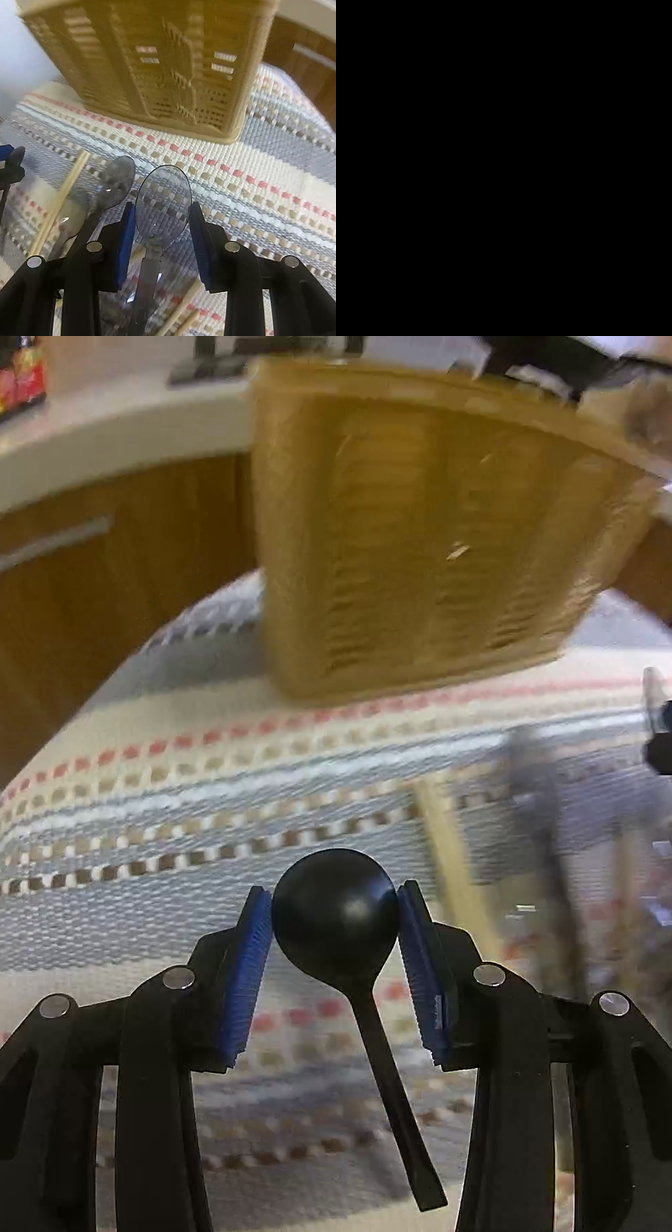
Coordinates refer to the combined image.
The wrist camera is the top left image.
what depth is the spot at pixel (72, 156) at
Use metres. I'd say 0.151 metres.
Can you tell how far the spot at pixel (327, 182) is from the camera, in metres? It's roughly 0.117 metres from the lens.
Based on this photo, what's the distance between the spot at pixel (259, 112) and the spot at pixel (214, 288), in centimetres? I'd say 13.8 centimetres.
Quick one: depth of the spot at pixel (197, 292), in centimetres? About 10.9 centimetres.
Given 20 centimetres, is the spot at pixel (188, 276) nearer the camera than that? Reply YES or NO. YES.
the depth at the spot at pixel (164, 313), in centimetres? The camera is 10.5 centimetres from the spot at pixel (164, 313).
